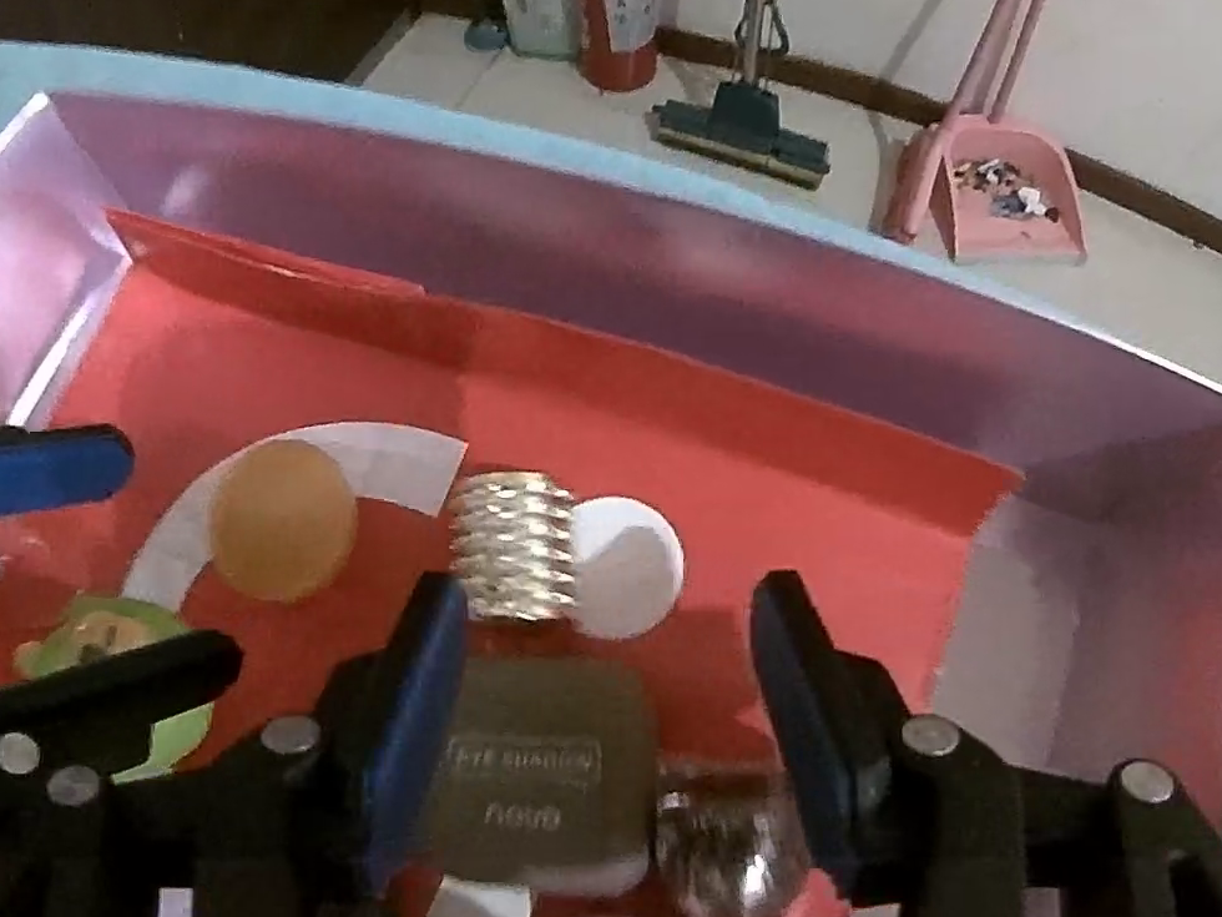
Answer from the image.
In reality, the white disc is 0.9 inches wide.
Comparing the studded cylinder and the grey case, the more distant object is the studded cylinder.
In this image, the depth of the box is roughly 5.0 inches.
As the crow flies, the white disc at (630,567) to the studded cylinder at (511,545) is 1.1 inches.
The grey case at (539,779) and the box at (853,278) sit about 4.2 inches from each other.
